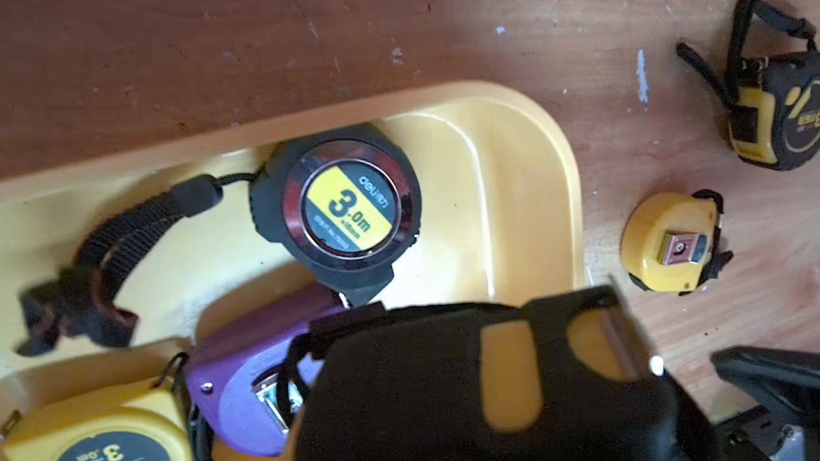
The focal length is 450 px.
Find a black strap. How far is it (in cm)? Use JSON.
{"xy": [68, 307], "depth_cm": 17.0}
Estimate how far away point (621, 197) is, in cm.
27.7
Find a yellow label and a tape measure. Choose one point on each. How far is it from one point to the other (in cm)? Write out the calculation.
Yellow label: at (334, 194), depth ≈ 16.8 cm
Tape measure: at (781, 94), depth ≈ 25.2 cm
Difference across the image ≈ 23.7 cm
Depth difference = 25.2 - 16.8 = 8.4 cm
Straight-line distance = √(difference across the image² + depth difference²) = √(23.7² + 8.4²) = 25.1 cm
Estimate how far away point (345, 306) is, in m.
0.20
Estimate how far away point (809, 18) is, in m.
0.28
